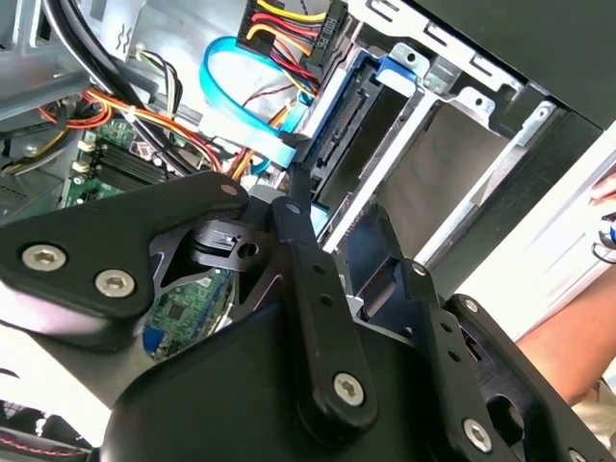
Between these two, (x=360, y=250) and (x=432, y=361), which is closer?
(x=432, y=361)

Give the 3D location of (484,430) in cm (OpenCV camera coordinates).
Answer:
(3.2, 3.7, 6.9)

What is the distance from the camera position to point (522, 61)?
0.140m

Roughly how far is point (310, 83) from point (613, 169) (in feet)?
1.024

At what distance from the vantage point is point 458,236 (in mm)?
181

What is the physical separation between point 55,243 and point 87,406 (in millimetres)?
29

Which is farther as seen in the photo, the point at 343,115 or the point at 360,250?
the point at 343,115

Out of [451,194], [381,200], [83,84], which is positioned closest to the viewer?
[451,194]

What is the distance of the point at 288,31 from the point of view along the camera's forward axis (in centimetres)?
14.4

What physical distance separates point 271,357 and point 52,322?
3.7cm

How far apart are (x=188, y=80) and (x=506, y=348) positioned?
0.979ft

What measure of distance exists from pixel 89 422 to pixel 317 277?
0.165ft

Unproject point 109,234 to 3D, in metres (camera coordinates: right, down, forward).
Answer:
(-0.039, 0.001, 0.075)

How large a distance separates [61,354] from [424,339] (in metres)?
0.073

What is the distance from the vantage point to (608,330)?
40.7cm

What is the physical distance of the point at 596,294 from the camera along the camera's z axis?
413mm

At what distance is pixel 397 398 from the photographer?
0.247 feet

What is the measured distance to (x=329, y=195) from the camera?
19.3 cm

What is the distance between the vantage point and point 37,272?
0.061 metres

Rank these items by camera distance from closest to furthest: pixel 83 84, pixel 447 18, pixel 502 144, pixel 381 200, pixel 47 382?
pixel 47 382 < pixel 447 18 < pixel 502 144 < pixel 83 84 < pixel 381 200

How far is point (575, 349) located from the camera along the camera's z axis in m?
0.413

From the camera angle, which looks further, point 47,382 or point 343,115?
point 343,115

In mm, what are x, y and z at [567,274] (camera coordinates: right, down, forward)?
(280, 49, 405)
